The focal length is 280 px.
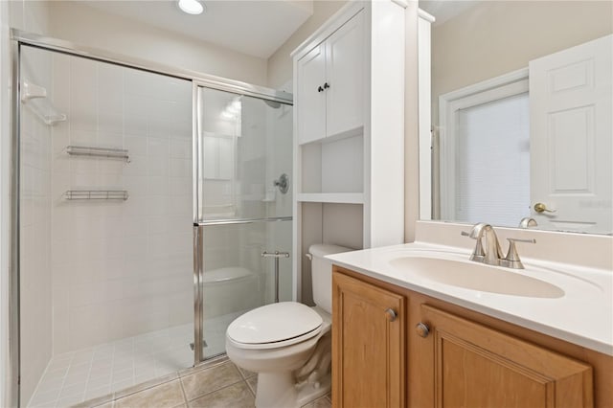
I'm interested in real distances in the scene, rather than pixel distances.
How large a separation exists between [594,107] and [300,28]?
1977 mm

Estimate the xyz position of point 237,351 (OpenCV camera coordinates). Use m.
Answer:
(-0.30, 0.64, 1.21)

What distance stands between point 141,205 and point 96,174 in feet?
1.17

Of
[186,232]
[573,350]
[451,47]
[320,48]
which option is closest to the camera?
[573,350]

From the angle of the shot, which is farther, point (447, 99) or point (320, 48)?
point (320, 48)

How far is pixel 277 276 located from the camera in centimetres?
209

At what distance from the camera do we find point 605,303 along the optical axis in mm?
592

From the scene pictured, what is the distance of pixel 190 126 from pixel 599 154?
2.41 meters

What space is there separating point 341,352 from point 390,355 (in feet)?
0.82

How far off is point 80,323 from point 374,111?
7.83 feet

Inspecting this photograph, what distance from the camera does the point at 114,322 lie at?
2.09 m

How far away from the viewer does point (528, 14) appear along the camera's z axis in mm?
1004

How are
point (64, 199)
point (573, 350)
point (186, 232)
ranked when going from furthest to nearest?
point (186, 232) → point (64, 199) → point (573, 350)

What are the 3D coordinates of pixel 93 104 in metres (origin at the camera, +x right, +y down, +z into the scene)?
(-1.52, -0.71, 2.00)

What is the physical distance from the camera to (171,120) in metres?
2.27

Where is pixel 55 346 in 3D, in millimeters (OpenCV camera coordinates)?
(-1695, 959, 1894)

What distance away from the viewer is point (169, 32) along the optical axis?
88.4 inches

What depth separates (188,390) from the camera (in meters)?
1.53

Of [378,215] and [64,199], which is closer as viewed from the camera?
[378,215]

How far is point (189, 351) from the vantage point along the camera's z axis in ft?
6.35

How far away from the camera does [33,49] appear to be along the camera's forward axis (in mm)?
1383

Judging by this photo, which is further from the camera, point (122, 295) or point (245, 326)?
point (122, 295)

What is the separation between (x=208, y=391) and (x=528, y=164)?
1.83 metres
